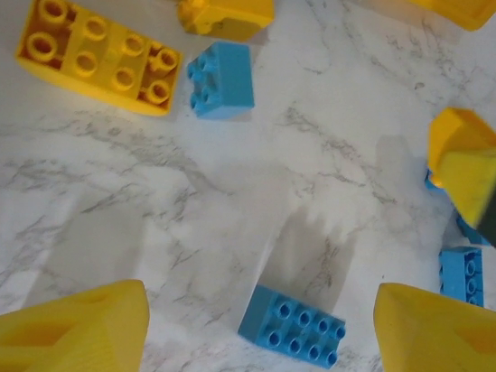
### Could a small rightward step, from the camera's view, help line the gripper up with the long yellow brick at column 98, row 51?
no

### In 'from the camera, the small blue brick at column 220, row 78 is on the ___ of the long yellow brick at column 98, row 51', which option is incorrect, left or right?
left

